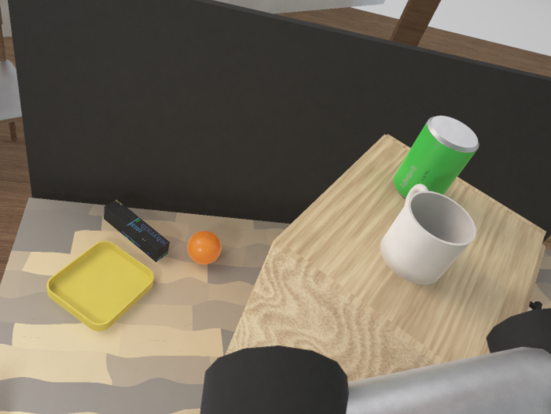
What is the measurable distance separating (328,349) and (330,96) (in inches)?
25.99

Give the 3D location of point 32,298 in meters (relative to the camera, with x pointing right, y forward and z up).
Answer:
(-0.491, 0.950, -0.185)

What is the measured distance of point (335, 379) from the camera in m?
0.222

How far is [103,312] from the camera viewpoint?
3.172 feet

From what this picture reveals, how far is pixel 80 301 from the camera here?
971mm

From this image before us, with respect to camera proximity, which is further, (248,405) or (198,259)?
(198,259)

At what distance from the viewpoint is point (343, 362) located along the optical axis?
22.80 inches

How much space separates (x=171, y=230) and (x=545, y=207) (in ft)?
3.754

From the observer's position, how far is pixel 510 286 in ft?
1.992

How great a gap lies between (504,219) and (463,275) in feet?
0.546

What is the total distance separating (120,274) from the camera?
1.040 meters

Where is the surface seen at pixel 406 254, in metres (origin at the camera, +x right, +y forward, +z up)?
(0.152, 0.545, -0.055)

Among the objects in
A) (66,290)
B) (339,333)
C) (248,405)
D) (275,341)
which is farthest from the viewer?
(66,290)

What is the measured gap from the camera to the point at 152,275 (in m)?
1.039

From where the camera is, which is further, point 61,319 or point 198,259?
point 198,259

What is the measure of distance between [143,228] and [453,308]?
0.747 meters

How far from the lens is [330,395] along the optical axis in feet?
0.702
